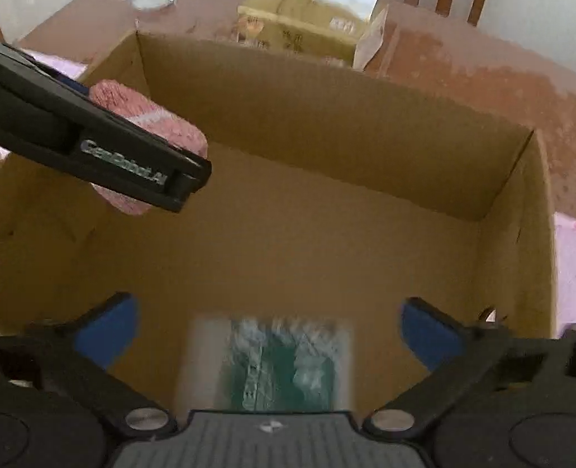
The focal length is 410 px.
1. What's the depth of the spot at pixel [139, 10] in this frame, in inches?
18.5in from the camera.
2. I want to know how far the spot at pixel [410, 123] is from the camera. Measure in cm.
25.0cm from the camera.
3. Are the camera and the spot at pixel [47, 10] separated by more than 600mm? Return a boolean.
true
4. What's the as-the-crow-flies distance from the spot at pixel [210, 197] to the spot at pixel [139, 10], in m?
Roughly 0.343m.
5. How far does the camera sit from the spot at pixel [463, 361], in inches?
Roughly 3.0in.
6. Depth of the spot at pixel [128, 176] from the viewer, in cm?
Close to 12.8cm.
